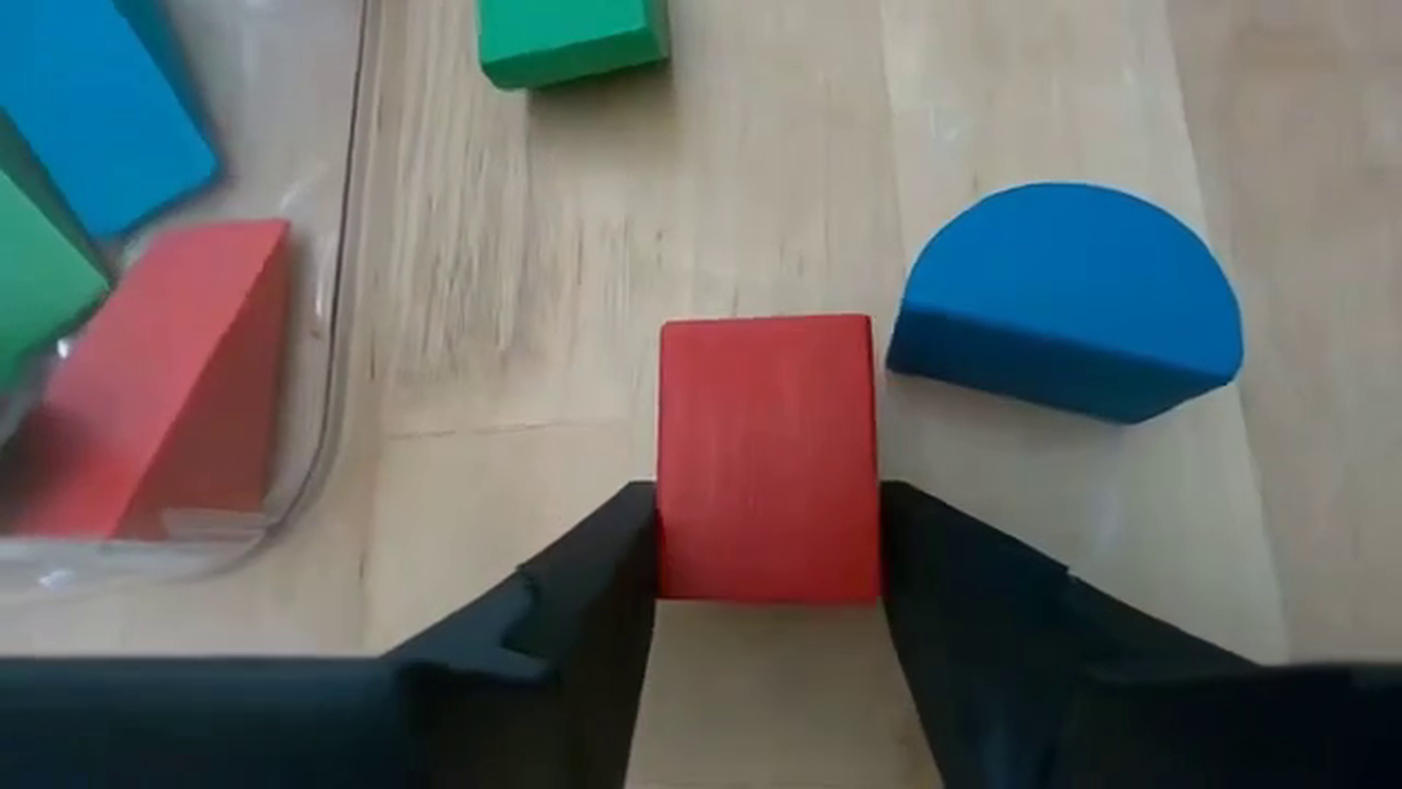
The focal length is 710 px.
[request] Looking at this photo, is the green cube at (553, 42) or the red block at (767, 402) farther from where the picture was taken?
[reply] That would be the green cube.
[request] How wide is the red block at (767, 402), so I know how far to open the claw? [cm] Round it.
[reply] Looks like 3 cm.
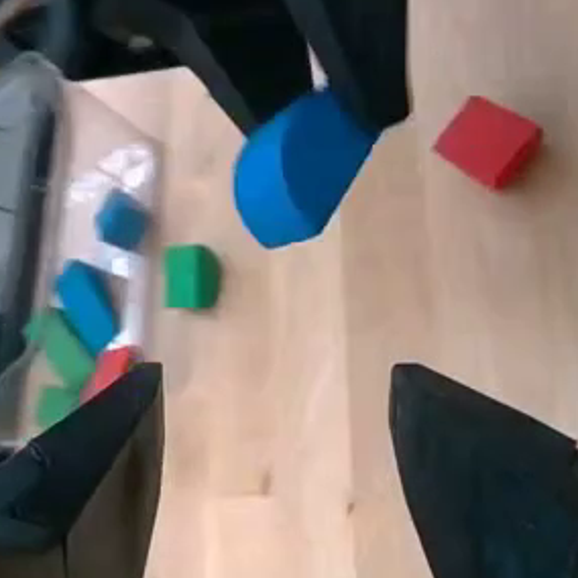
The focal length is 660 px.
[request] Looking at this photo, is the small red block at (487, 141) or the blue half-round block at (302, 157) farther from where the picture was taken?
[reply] That would be the small red block.
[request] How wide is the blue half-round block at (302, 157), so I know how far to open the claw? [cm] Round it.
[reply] Looks like 3 cm.
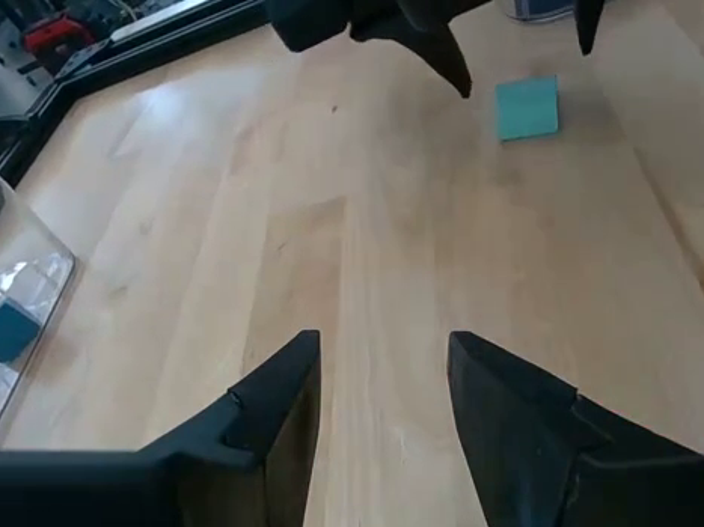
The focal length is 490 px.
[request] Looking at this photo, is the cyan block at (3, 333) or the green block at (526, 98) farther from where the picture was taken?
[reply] That would be the cyan block.
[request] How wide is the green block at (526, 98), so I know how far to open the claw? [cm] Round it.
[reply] Looks like 3 cm.
